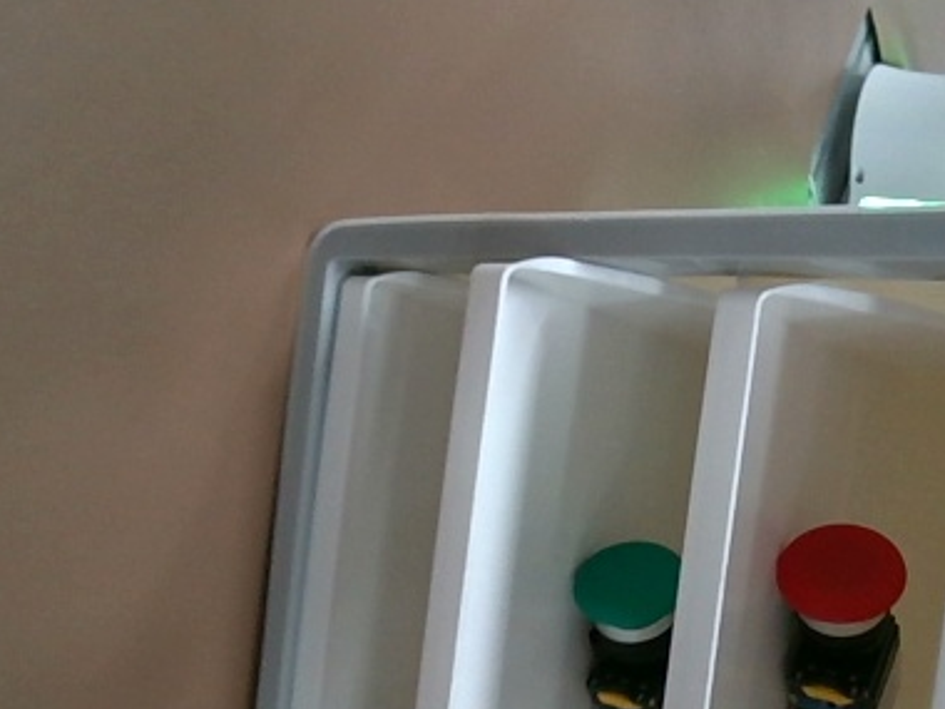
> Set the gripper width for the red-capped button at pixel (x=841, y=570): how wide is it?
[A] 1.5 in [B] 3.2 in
A
